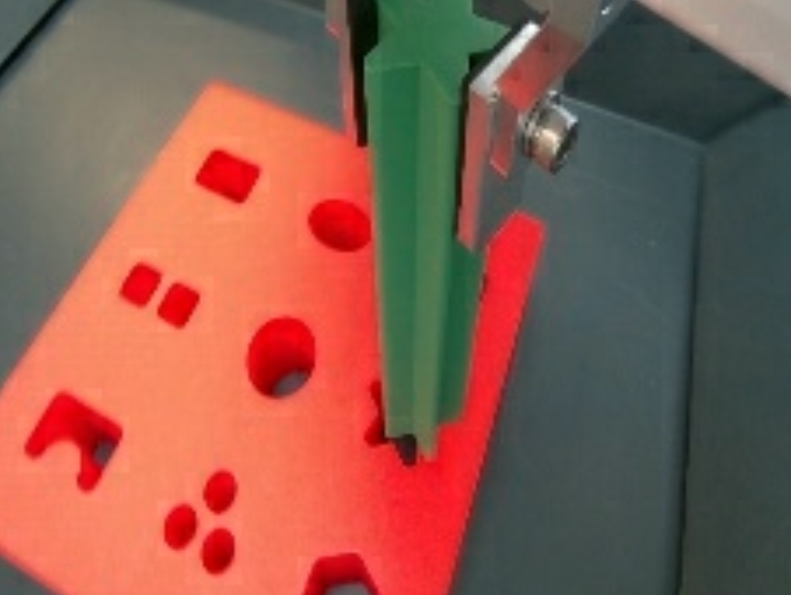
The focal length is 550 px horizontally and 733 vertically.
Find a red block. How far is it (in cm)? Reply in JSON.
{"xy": [190, 453], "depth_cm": 25.3}
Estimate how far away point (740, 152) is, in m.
0.37
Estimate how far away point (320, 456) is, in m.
0.25
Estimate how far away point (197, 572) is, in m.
0.23
